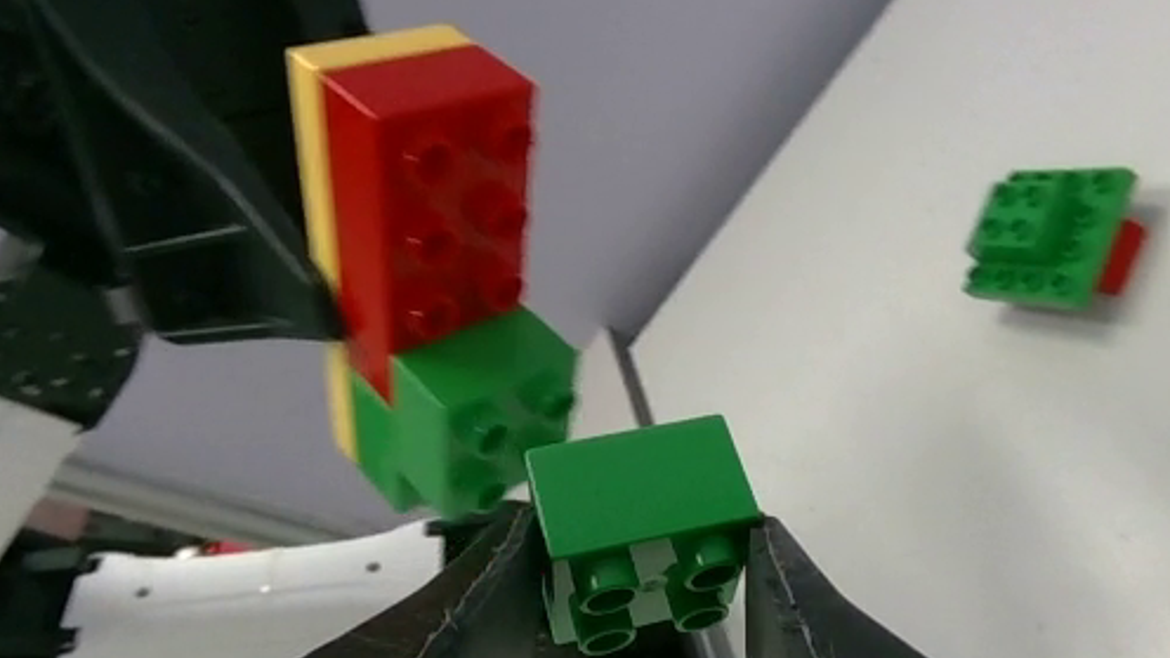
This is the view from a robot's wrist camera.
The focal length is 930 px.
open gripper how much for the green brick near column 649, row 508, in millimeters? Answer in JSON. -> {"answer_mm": 32}
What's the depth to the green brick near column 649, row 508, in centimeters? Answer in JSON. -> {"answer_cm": 14}
